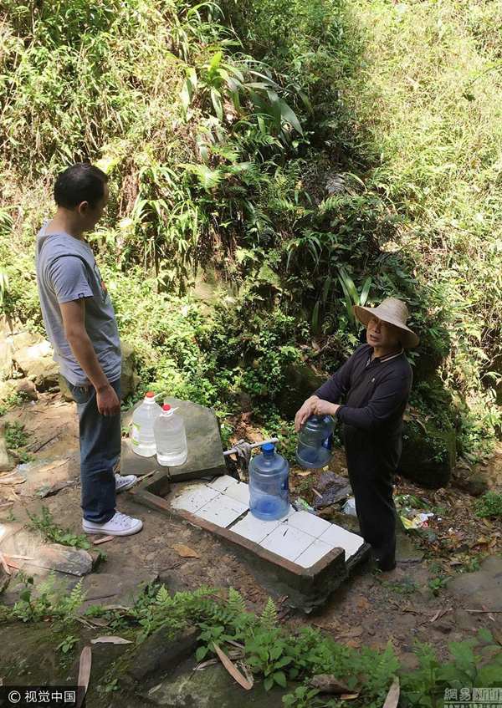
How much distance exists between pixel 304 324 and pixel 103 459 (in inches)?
132

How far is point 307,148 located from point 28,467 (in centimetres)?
521

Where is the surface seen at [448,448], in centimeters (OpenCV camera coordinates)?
(218, 104, 565)

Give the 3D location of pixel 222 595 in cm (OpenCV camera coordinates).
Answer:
(-18, 147, 310)

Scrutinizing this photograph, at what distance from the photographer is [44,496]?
381 cm

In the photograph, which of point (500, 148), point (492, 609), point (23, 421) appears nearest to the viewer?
point (492, 609)

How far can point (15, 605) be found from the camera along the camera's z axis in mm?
2551

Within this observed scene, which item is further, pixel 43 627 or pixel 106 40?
pixel 106 40

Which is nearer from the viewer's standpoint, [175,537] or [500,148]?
[175,537]

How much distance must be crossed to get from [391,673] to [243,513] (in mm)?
1875

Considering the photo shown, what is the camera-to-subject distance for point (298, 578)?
10.3 feet

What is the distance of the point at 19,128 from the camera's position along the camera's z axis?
5848 mm

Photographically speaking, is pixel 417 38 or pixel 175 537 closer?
pixel 175 537

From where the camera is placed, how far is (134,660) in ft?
6.89

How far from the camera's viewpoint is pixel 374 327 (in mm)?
3164

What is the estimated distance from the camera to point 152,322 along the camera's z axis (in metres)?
5.52

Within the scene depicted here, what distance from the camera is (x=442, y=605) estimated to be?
3520 millimetres

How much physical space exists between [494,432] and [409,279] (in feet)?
7.78

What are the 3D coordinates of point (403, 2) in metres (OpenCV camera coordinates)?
(2.57, -5.92, 8.60)

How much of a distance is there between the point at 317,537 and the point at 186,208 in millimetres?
3944

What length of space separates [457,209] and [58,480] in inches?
227

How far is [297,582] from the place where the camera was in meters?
3.15

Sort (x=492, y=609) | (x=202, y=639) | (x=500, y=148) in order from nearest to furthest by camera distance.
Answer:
(x=202, y=639)
(x=492, y=609)
(x=500, y=148)
